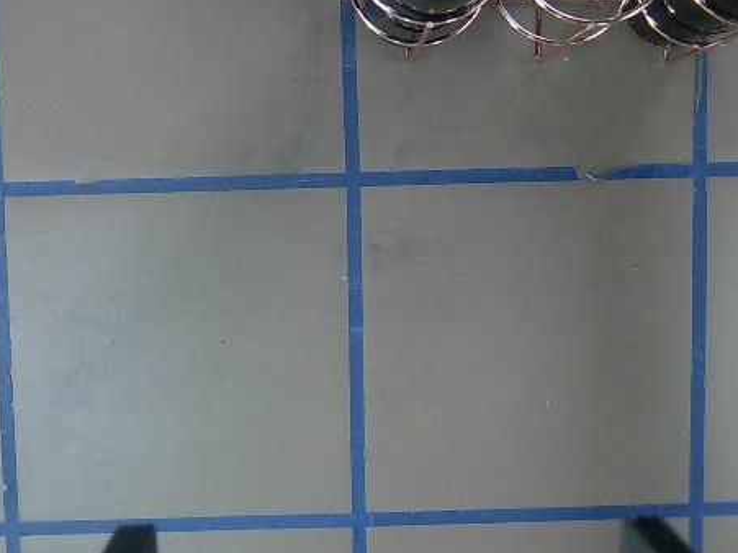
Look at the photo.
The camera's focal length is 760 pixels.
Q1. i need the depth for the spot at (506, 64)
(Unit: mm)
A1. Approximately 513 millimetres

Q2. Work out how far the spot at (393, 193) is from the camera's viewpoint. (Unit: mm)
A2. Approximately 519 millimetres

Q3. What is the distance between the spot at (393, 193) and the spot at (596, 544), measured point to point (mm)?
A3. Approximately 287 millimetres

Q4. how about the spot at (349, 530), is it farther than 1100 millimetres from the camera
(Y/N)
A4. N

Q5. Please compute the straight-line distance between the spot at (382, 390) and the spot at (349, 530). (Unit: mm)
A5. Approximately 104 millimetres

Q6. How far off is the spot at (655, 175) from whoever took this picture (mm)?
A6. Approximately 526 millimetres

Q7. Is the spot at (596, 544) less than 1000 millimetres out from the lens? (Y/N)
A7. Y

